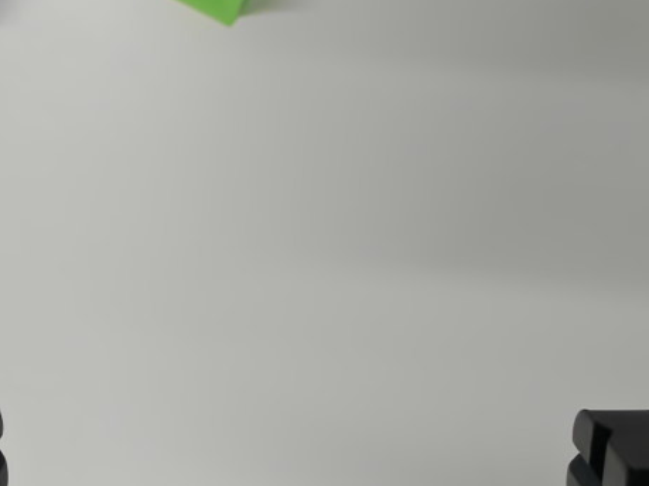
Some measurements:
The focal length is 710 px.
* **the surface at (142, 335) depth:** 41.7 cm.
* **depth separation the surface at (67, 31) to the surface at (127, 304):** 5.5 cm.
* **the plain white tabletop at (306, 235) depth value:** 39.8 cm.
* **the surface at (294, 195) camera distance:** 39.0 cm.
